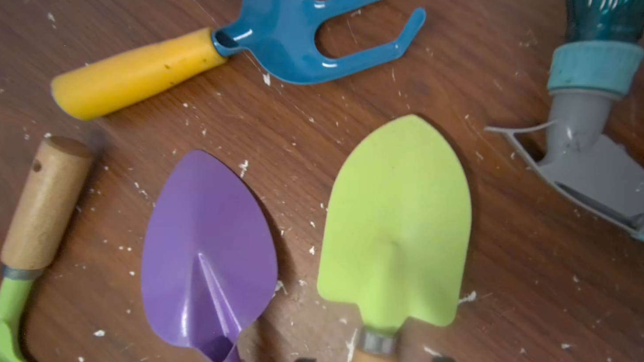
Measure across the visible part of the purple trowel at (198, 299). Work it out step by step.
True span: about 7.1 cm
Endpoints: (142, 292), (265, 308)
Apparent span = sqrt((265 - 142)^2 + (308 - 292)^2) = 124 px
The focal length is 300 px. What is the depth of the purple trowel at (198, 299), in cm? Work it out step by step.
Depth = focal length * true span / apparent span = 300 * 7.1 / 124 = 17.2 cm
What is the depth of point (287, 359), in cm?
17.4
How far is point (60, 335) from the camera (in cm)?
20.1
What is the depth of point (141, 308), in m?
0.19
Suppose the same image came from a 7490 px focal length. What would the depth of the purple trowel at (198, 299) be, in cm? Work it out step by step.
Depth = focal length * true span / apparent span = 7490 * 7.1 / 124 = 428.9 cm
